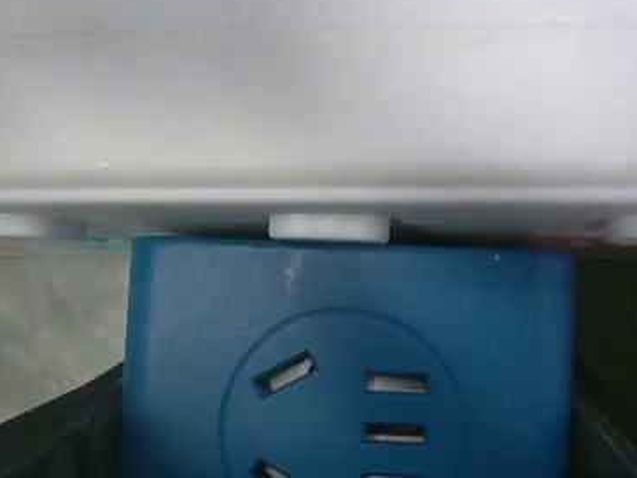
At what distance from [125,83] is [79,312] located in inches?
4.02

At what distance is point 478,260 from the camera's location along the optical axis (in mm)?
93

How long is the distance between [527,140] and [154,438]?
0.193 feet

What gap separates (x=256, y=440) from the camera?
0.315 feet

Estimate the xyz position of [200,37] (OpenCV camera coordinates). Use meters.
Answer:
(-0.012, -0.022, 0.083)

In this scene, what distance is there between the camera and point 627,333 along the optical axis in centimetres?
15.1

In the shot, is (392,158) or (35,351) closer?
(392,158)

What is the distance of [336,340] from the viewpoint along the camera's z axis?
0.10 meters

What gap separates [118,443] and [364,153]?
0.170 ft

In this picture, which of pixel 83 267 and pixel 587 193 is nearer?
pixel 587 193

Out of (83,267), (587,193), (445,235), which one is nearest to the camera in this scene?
(587,193)

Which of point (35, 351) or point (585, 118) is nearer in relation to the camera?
point (585, 118)

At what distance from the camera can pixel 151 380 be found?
98mm

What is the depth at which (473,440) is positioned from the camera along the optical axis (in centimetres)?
9.3

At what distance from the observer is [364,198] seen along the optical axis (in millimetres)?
80

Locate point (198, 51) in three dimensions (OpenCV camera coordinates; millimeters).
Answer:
(-13, -20, 83)

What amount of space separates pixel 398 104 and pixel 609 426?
1.87 inches

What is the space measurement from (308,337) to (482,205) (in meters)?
0.03

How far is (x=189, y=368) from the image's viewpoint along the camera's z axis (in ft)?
0.32

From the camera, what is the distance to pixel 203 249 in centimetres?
9.8

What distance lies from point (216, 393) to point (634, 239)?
0.177 ft

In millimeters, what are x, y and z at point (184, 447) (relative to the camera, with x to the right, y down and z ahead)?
(-17, 26, 97)

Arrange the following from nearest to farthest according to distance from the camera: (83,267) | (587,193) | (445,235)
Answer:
(587,193), (445,235), (83,267)
